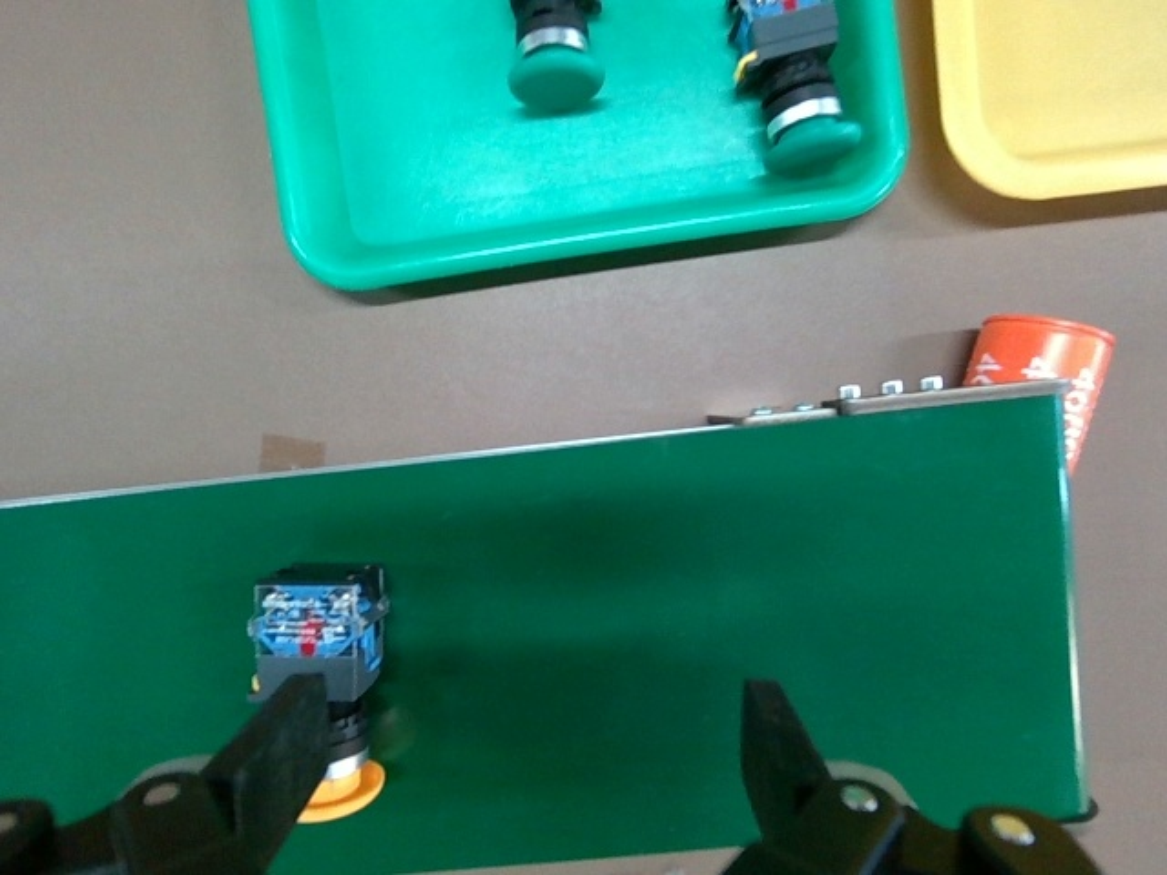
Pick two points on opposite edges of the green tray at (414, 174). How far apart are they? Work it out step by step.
Real size ≈ 25.4 cm
Edge pixels: (272, 144), (907, 144)
Apparent size = 907 − 272 = 635 px
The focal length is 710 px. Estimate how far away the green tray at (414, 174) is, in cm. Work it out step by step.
Distance from the camera = focal length × real size ÷ apparent size = 710 × 25.4 ÷ 635 = 28.4 cm
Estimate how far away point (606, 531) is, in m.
0.244
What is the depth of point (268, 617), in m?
0.226
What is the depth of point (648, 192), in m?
0.302
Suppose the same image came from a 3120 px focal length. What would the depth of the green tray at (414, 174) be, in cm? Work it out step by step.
Distance from the camera = focal length × real size ÷ apparent size = 3120 × 25.4 ÷ 635 = 124.8 cm
